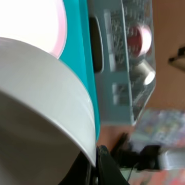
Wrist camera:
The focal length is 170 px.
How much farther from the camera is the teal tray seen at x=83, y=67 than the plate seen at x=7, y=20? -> Around 19.6 cm
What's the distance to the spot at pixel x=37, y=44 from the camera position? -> Around 28.4 cm
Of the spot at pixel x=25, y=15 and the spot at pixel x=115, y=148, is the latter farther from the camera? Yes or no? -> Yes
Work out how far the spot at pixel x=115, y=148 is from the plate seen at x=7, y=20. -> Around 52.8 cm
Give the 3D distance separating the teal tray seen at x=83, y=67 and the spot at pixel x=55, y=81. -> Around 35.3 cm
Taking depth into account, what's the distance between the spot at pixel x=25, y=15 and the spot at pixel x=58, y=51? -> Around 7.9 cm
